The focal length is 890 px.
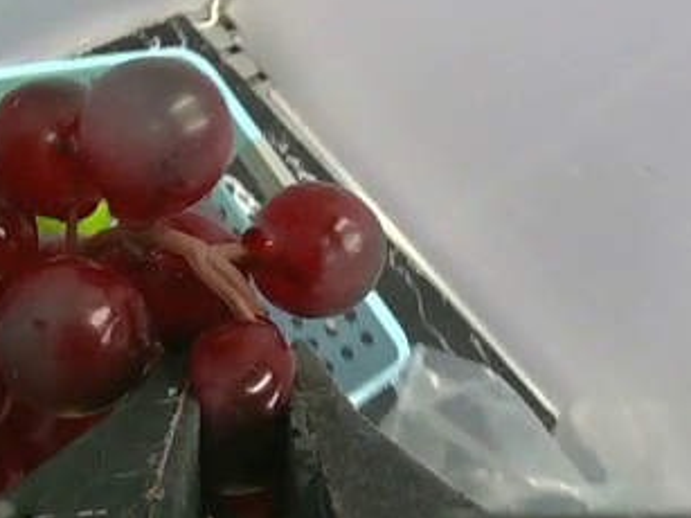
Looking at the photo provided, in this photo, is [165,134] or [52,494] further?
[165,134]

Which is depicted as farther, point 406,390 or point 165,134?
point 406,390

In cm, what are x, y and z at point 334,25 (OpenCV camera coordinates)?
(-0.9, -18.2, 68.9)

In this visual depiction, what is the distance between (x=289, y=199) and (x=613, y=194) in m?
0.542

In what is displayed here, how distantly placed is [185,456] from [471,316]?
0.583m

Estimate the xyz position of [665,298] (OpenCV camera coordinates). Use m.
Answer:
(0.224, 0.028, 0.647)

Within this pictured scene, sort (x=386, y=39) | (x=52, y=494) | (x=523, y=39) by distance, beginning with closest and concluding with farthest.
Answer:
1. (x=52, y=494)
2. (x=523, y=39)
3. (x=386, y=39)

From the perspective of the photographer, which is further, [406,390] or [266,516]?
[406,390]

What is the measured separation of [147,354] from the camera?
123 mm

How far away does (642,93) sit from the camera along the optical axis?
603 mm

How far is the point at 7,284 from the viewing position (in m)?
0.126

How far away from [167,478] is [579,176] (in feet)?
1.943

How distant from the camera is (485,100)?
2.143ft

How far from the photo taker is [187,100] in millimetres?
118

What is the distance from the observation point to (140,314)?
0.401 ft

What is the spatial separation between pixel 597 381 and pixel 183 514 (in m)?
0.645

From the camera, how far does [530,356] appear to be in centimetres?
71.0

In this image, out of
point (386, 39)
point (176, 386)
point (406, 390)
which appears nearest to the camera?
point (176, 386)

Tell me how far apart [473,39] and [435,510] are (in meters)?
0.598

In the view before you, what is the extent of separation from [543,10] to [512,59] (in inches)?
1.57

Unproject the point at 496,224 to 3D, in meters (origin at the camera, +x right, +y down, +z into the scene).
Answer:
(0.113, -0.027, 0.682)

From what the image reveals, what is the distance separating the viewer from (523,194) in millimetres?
665

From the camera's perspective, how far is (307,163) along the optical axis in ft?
2.099
